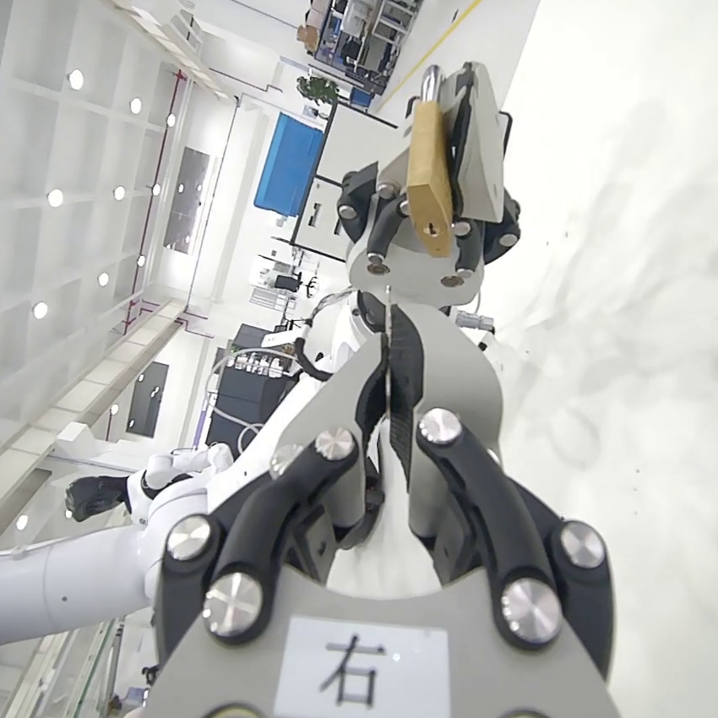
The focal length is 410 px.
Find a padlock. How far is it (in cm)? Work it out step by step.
Pixel: (432, 167)
Edge pixels: (420, 99), (435, 256)
Span in pixels = √((435 − 420)² + (256 − 99)²) = 158 px
Actual span ≈ 5.2 cm
Depth = focal length × actual span / span in pixels = 410 × 5.2 / 158 = 13.5 cm
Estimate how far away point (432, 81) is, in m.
0.139
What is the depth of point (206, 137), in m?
5.428
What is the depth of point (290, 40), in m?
4.053
